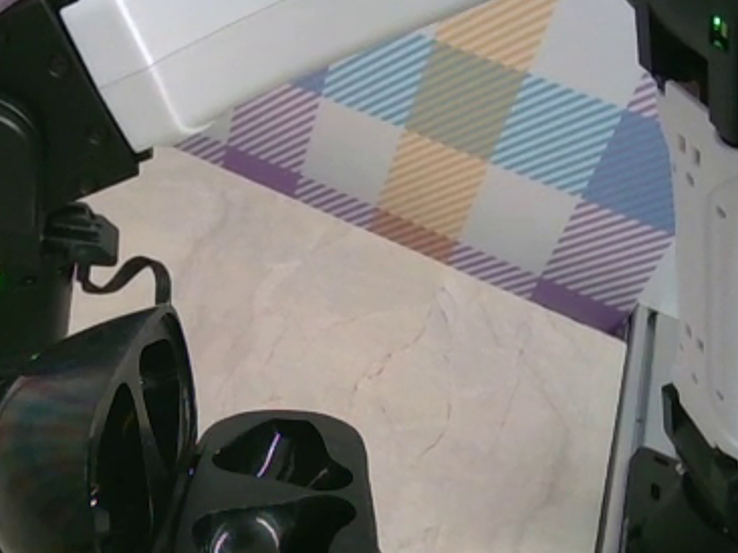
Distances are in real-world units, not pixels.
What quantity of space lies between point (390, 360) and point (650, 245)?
295 mm

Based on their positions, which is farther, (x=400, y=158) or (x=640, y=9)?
(x=400, y=158)

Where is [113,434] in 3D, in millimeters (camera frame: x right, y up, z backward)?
(-23, -15, -70)

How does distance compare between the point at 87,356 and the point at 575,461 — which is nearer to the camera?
the point at 87,356

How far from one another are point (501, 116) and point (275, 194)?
219mm

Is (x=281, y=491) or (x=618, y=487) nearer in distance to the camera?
(x=281, y=491)

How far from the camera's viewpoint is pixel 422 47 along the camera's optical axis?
0.743m

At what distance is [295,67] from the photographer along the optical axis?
23.2cm

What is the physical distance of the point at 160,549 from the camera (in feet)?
0.235

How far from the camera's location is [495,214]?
0.788m

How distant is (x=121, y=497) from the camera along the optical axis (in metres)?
0.070

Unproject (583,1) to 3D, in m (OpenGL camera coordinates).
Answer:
(0.173, 0.224, -0.686)

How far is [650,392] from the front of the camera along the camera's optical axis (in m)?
0.668

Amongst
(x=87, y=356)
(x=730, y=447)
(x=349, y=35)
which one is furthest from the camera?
(x=730, y=447)

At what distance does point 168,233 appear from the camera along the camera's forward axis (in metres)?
0.656

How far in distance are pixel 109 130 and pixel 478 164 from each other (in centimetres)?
58.1

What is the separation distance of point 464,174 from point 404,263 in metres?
0.119

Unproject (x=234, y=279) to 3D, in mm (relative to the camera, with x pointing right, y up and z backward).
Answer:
(-108, -3, -628)

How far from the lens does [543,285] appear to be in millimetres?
804

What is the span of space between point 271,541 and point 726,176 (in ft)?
0.876

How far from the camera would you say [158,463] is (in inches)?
3.09

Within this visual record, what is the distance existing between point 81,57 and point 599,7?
563mm

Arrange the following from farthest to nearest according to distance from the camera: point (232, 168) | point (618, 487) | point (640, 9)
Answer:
point (232, 168) > point (618, 487) > point (640, 9)
